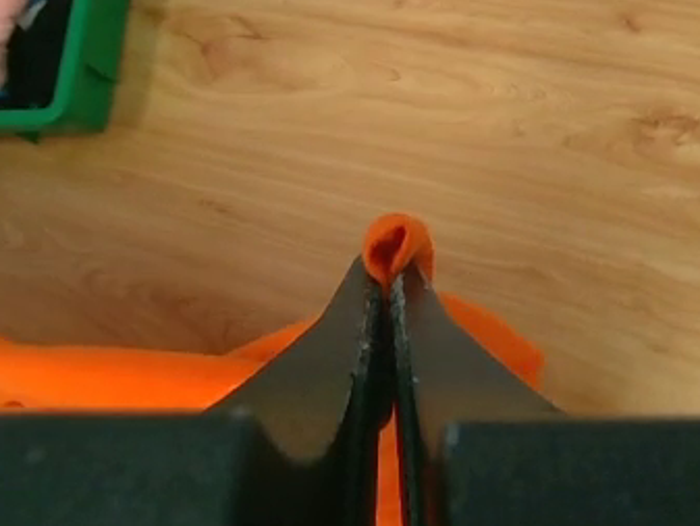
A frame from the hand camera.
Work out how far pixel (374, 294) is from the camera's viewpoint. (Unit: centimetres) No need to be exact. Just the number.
13

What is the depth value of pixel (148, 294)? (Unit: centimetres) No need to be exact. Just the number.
54

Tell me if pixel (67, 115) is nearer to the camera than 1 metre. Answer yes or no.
yes

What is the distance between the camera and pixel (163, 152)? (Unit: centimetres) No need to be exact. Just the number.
56

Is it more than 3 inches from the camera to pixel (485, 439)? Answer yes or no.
no

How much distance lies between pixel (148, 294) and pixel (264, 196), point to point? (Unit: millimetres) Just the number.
101

